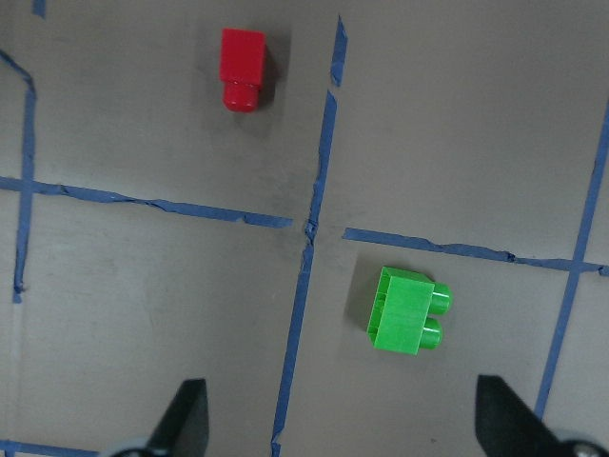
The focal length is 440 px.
Q: In the eye-in-hand camera, how far vertically is the red block from the gripper's approach line?
(a) 6.5 inches up
(b) 6.5 inches down
A: a
Q: Report the distance the red block lies ahead of the fingertips along the gripper's heading.
(a) 7.2 inches
(b) 11.7 inches
A: a
Q: Left or right: which way must the jaws travel to line up with the red block?
(a) left
(b) right
A: a
